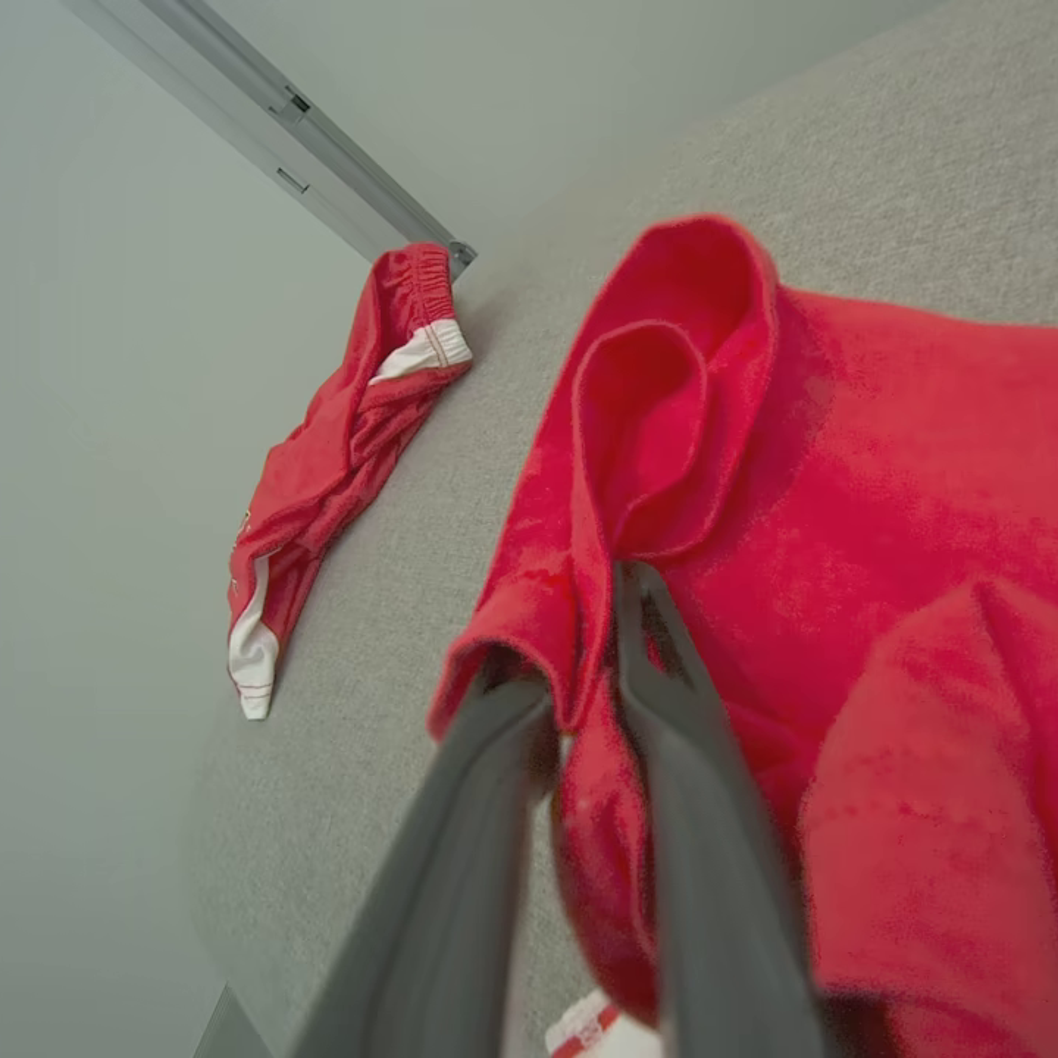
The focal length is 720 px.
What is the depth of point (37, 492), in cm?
70.6
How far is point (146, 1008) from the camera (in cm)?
76.8
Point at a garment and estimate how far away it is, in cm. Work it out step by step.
Location: (406, 354)
Opposite edges: (228, 660), (447, 268)
Size in pixels = sqrt((447 - 228)^2 + (660 - 268)^2) = 449 px
Actual size ≈ 23.8 cm
Depth = focal length * actual size / size in pixels = 720 * 23.8 / 449 = 38.2 cm
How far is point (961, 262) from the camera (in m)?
0.202
